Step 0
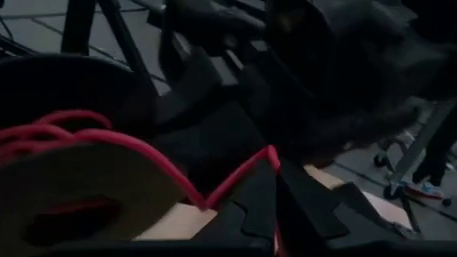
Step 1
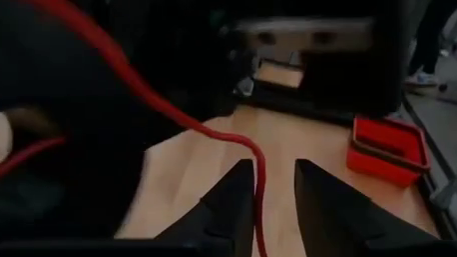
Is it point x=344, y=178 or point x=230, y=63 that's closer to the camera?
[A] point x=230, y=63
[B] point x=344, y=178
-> [A] point x=230, y=63
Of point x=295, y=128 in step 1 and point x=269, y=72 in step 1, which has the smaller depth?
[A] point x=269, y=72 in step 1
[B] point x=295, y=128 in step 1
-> [B] point x=295, y=128 in step 1
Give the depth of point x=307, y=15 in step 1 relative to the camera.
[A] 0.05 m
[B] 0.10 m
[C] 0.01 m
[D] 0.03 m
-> [B] 0.10 m
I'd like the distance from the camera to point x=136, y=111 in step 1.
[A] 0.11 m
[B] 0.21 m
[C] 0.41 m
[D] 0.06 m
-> [A] 0.11 m
